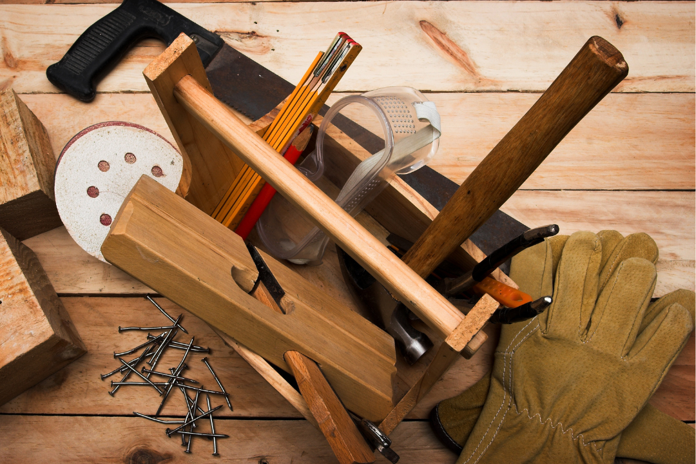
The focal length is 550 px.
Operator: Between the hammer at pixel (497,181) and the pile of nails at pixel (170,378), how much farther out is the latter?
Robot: 17.2 cm
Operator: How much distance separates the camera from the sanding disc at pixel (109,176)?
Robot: 57.8 cm
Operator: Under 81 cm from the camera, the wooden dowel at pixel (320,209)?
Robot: Yep
